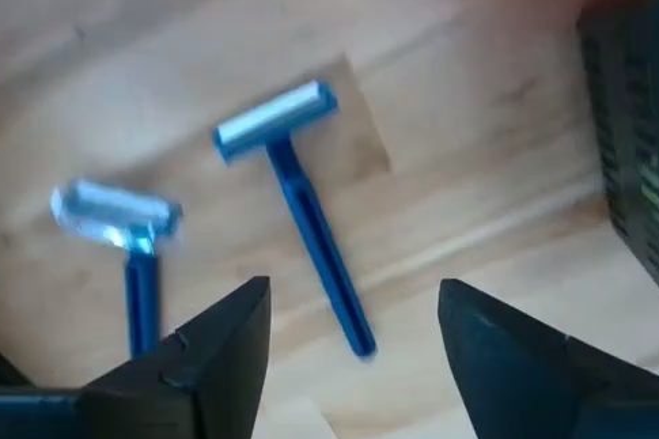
Input: In the gripper's own frame, what's the up/down move from the current aim to the black basket located at (636,180) in cm? Answer in a sentence.
Output: The up/down move of the end effector in its own frame that lines it up with the black basket located at (636,180) is 2.1 centimetres up.
Input: What's the left-right separation from the fingertips to the black basket located at (636,180) in cm? Answer in a sentence.
Output: Lining my fingers up with the black basket located at (636,180) takes a sideways move of 9.5 centimetres right.
Input: distance from camera to the black basket located at (636,180) in cm? Answer in a sentence.
Output: The distance between the lens and the black basket located at (636,180) is 14.1 centimetres.
